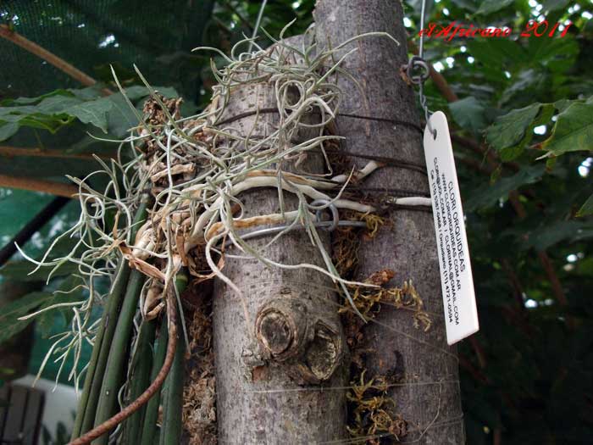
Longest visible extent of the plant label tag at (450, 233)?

~115 millimetres

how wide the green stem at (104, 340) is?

~8 millimetres

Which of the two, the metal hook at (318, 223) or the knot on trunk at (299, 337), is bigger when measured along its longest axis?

the metal hook

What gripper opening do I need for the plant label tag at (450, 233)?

~14 millimetres

